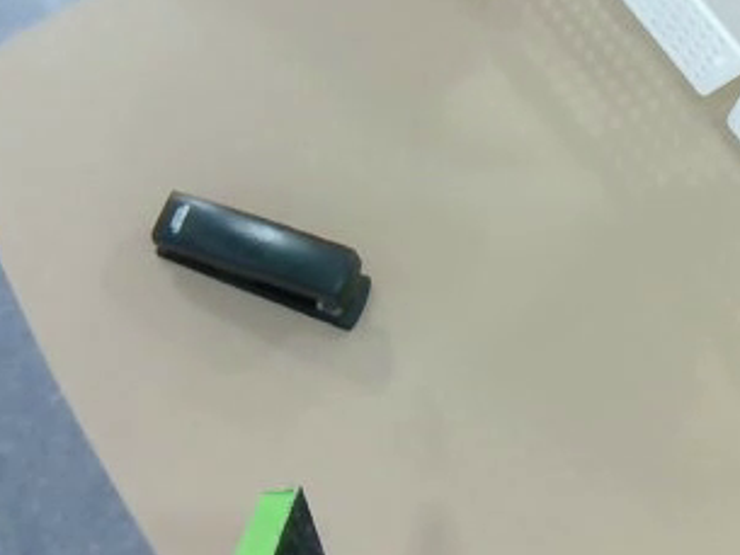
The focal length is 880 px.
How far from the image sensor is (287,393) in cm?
47.9

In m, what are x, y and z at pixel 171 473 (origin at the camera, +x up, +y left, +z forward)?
(-0.107, 0.110, 0.466)

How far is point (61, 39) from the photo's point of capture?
1.760ft

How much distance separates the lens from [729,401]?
0.485 m

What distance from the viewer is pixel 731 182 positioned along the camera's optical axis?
1.716ft

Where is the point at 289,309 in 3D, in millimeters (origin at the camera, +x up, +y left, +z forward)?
(-18, 45, 492)

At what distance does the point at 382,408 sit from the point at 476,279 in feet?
0.300

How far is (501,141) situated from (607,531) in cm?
23.9

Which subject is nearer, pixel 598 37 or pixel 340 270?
pixel 340 270

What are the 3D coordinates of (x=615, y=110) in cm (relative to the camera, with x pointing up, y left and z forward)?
(10.6, -15.4, 53.5)

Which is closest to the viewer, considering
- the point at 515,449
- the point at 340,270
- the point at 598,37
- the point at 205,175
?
the point at 340,270

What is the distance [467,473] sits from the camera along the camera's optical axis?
0.471 meters

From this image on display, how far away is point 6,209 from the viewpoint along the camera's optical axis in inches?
19.85

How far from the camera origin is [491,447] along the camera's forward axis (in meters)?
0.475

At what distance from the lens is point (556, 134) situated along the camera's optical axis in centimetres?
52.8

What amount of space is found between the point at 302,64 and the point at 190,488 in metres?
0.261

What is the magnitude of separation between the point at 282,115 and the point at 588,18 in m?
0.212

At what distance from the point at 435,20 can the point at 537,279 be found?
0.181 m

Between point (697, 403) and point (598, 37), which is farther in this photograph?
point (598, 37)

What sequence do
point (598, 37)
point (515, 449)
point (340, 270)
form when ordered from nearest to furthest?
point (340, 270) < point (515, 449) < point (598, 37)

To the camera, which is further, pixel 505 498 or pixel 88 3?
pixel 88 3

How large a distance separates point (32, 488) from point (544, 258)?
110.5 centimetres

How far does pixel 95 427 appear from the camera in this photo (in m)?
0.471
